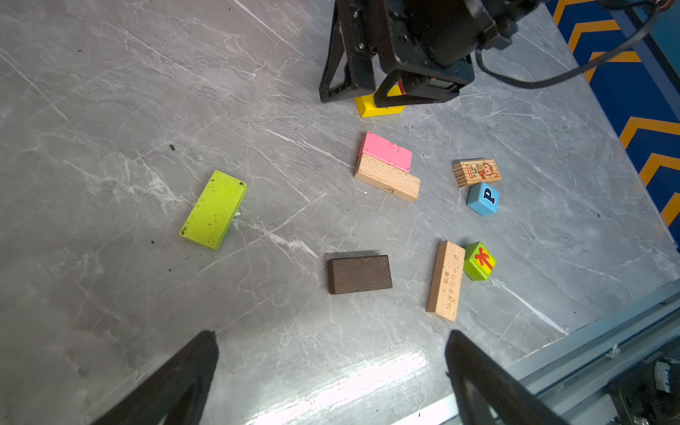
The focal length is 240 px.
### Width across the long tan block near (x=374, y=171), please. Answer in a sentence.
For the long tan block near (x=374, y=171), the width is 1.1 in.

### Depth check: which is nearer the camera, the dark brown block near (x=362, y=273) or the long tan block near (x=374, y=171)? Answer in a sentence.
Comparing the dark brown block near (x=362, y=273) and the long tan block near (x=374, y=171), the smaller distance from the camera belongs to the dark brown block.

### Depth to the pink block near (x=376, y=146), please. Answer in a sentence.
The scene depth at the pink block near (x=376, y=146) is 10.8 in.

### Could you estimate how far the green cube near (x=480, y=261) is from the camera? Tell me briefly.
The depth of the green cube near (x=480, y=261) is 10.4 in.

